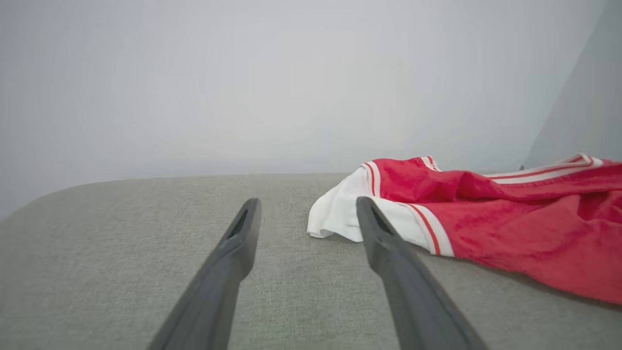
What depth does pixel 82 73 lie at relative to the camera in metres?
0.367

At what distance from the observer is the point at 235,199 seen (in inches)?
12.00

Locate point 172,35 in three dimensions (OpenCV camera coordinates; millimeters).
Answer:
(-208, -204, 358)

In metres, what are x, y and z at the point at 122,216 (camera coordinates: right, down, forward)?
(-0.219, 0.056, 0.276)

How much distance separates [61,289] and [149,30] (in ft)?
1.144

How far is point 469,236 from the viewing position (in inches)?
8.54

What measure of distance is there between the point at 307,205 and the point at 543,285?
0.234 m

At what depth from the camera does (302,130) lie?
0.478m

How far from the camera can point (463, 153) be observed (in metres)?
0.578

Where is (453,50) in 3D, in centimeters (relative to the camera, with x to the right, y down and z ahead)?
(27.3, -22.6, 44.9)

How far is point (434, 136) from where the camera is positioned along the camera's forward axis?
0.538 meters

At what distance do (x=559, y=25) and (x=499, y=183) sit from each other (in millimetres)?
476

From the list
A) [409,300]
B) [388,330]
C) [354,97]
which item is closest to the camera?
[409,300]

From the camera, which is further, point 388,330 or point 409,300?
point 388,330

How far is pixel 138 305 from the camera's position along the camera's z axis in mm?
182

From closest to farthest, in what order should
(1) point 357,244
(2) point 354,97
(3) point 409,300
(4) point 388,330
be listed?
(3) point 409,300 < (4) point 388,330 < (1) point 357,244 < (2) point 354,97

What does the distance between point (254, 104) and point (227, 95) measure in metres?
0.049

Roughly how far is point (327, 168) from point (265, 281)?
0.353 m

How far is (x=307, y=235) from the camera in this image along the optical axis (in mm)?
247

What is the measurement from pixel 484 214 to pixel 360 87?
1.005ft

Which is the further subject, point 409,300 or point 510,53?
point 510,53

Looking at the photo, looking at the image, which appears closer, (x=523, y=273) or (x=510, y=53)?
(x=523, y=273)

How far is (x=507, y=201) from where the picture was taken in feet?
0.811
